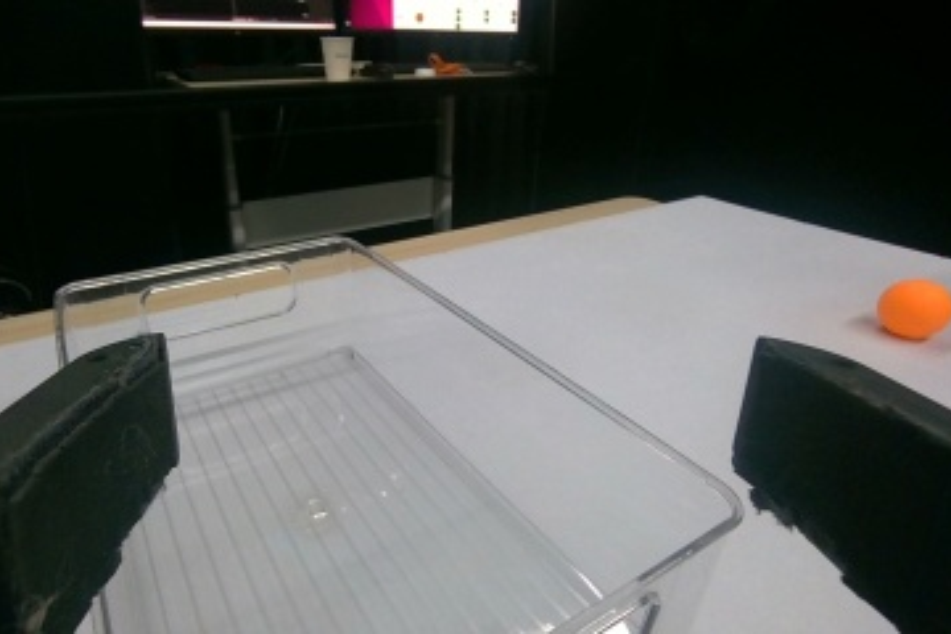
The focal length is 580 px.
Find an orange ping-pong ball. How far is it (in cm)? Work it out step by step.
Location: (915, 299)
Endpoints: (915, 281), (915, 339)
Size in pixels = 339 - 281 = 58 px
True size ≈ 4.0 cm
Depth = focal length * true size / size in pixels = 580 * 4.0 / 58 = 40.0 cm
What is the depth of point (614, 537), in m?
0.210
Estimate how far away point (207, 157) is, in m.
1.626
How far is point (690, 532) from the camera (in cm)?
17.6
